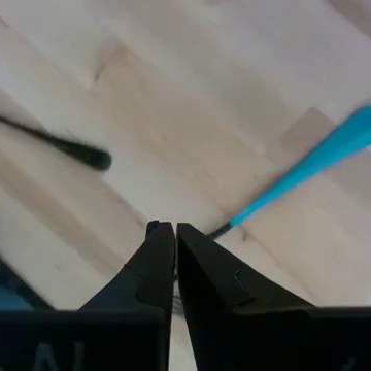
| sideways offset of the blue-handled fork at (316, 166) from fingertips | Right 9.3cm |
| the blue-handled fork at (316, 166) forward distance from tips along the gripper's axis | 10.1cm |
